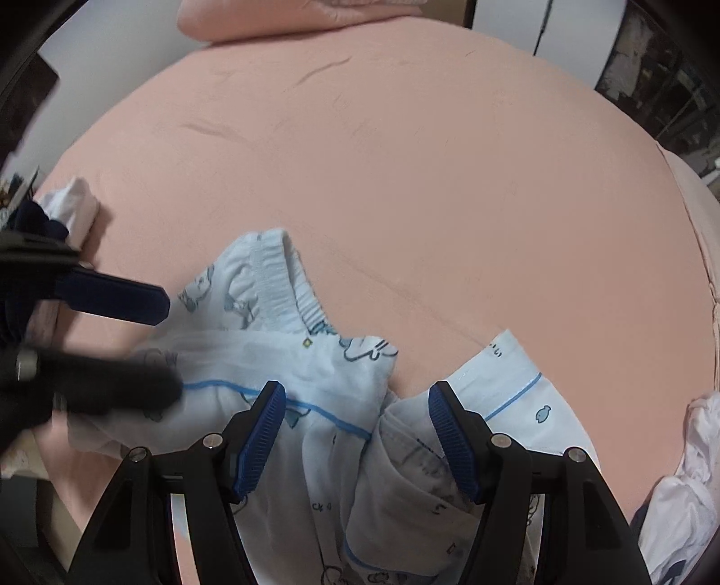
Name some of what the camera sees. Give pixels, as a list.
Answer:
- shorts [361,395]
- elastic waistband [273,274]
- pink pillow [292,17]

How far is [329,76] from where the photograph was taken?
0.205 meters
